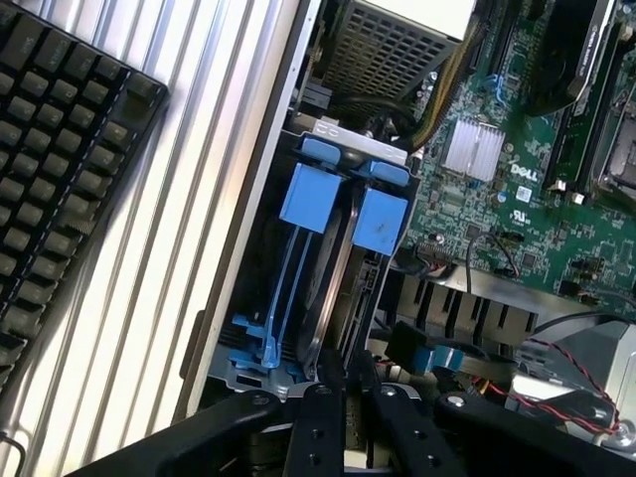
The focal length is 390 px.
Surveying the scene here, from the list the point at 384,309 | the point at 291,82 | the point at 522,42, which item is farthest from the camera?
the point at 522,42

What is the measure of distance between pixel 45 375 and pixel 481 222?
1.249 ft

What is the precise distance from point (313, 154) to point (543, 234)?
10.54 inches

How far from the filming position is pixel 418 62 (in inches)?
7.80

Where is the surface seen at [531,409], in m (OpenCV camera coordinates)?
(0.135, 0.106, 0.245)

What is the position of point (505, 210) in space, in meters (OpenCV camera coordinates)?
(0.163, -0.028, 0.337)

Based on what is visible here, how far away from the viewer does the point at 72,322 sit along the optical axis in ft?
1.025

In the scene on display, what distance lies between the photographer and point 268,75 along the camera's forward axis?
326 mm

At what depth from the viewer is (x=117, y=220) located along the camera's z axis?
31.3 cm

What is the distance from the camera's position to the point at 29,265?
0.275 m

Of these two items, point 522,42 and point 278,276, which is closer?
point 278,276

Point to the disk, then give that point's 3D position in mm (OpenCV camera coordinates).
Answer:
(332, 298), at (7, 26, 183)

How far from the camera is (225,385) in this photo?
179 millimetres

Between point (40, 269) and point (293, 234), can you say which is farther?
point (40, 269)

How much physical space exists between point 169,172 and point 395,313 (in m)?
0.210

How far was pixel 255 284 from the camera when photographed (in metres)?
0.211

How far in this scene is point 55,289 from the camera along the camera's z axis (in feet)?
0.942

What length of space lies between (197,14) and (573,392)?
1.238ft
